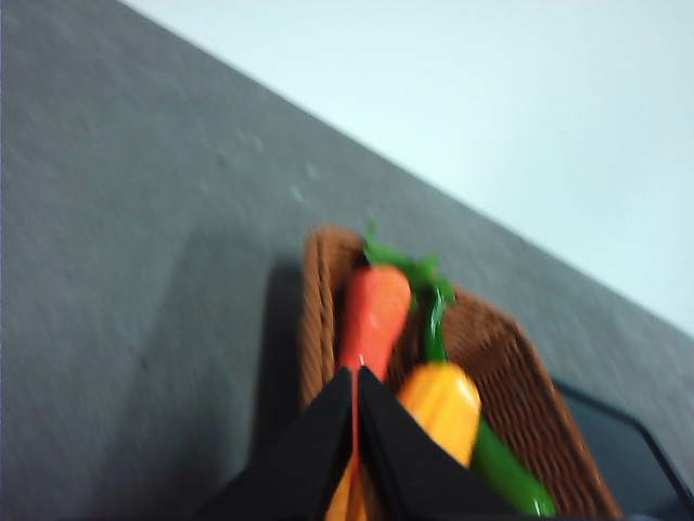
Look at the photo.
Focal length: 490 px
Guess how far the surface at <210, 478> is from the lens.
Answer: ~23.1 centimeters
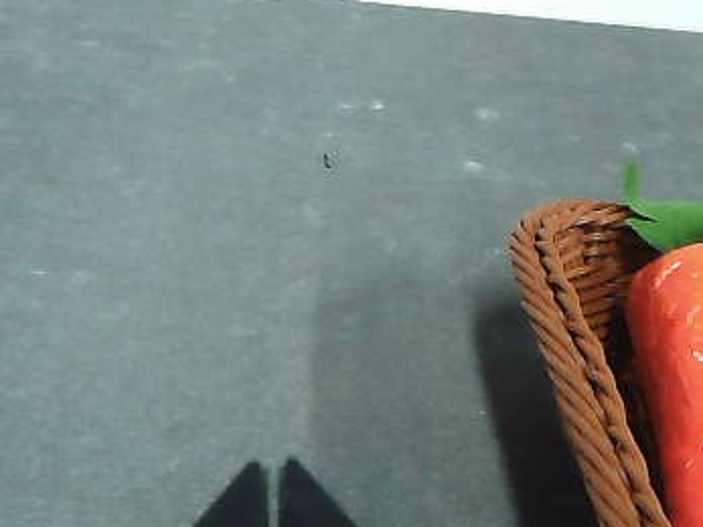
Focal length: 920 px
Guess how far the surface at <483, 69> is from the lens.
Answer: ~63.4 centimeters
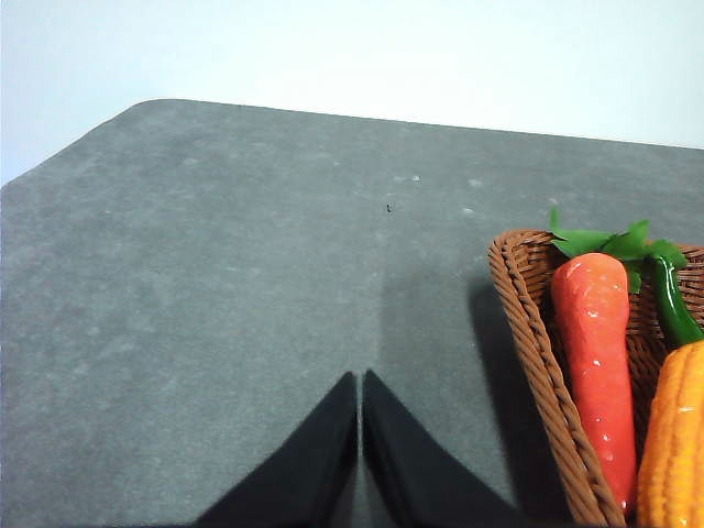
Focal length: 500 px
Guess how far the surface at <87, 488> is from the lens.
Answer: ~22.4 centimeters
